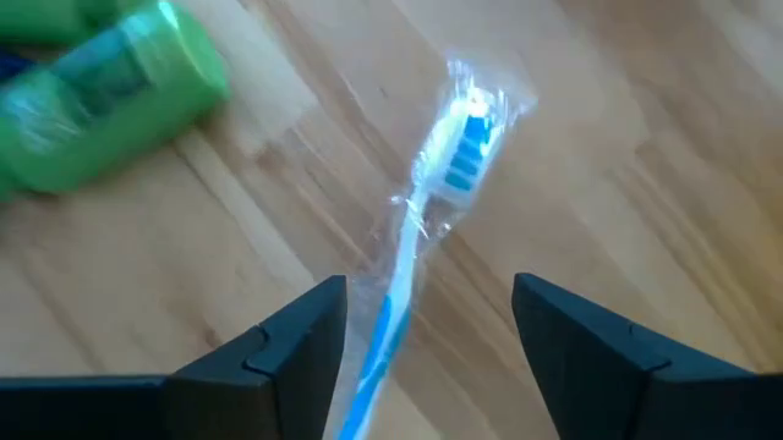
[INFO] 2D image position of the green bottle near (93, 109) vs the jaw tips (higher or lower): higher
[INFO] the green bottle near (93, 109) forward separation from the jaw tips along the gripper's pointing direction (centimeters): 3.9
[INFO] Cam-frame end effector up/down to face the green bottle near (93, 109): up
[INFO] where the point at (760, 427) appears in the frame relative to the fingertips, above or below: below
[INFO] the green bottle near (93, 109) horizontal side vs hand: left
